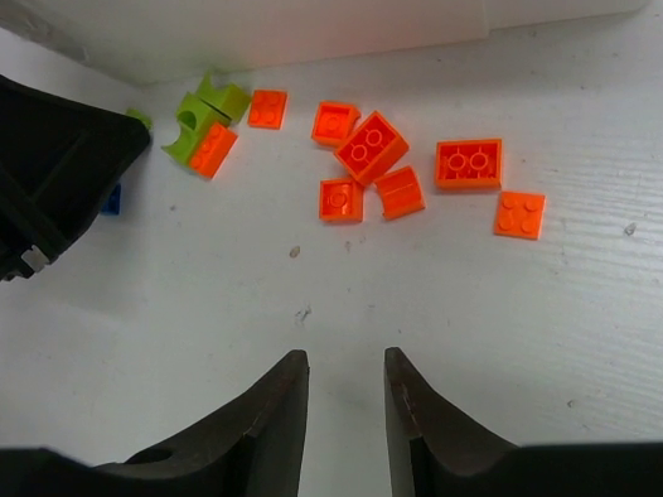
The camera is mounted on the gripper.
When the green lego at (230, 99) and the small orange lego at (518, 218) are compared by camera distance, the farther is the green lego.
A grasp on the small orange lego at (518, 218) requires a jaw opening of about 16 millimeters.
